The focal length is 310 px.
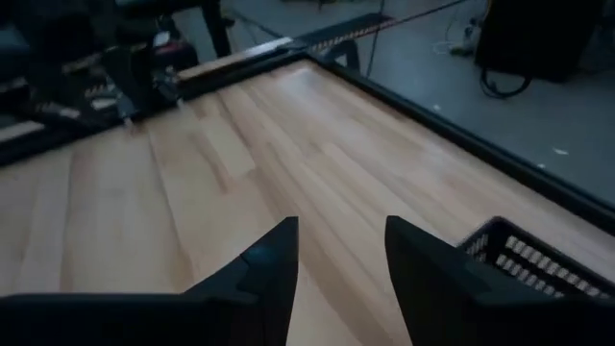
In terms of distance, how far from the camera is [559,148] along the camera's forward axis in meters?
1.542

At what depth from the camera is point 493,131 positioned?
66.64 inches

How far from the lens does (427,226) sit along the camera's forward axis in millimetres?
348

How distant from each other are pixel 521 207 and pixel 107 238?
49.8cm

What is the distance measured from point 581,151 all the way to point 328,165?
1685 millimetres

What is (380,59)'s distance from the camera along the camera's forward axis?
8.341 feet

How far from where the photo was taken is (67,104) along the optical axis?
0.351m

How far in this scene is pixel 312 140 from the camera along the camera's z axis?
0.491 metres

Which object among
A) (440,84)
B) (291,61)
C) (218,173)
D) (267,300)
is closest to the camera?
(267,300)

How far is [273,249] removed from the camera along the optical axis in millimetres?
78

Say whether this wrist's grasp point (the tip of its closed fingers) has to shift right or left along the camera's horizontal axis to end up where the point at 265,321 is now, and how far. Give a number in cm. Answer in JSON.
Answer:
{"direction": "left", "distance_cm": 1.9}

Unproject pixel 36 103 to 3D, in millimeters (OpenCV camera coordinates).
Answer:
(-310, -82, 353)

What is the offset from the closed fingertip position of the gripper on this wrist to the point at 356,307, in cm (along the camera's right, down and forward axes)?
(3.4, 10.4, 18.2)

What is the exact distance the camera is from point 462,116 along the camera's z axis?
5.978 feet

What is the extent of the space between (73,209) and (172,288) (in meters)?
0.233

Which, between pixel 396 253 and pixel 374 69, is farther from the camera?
pixel 374 69

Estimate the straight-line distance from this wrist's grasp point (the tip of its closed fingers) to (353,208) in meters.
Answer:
0.276

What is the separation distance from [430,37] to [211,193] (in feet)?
9.323

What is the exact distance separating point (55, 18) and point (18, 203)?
0.303 metres

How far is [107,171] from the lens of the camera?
49.9 cm

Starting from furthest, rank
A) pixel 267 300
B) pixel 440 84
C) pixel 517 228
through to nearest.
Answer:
pixel 440 84 > pixel 517 228 > pixel 267 300

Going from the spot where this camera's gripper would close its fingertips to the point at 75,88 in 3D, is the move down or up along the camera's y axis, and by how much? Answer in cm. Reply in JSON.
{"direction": "up", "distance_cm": 11.7}

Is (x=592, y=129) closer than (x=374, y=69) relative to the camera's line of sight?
Yes

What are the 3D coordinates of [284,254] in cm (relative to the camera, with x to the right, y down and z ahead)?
(-0.6, 1.9, 7.7)

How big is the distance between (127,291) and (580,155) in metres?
1.914

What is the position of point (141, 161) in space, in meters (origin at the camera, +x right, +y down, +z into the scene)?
(-0.271, -0.022, 0.506)

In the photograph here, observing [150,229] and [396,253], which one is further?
[150,229]
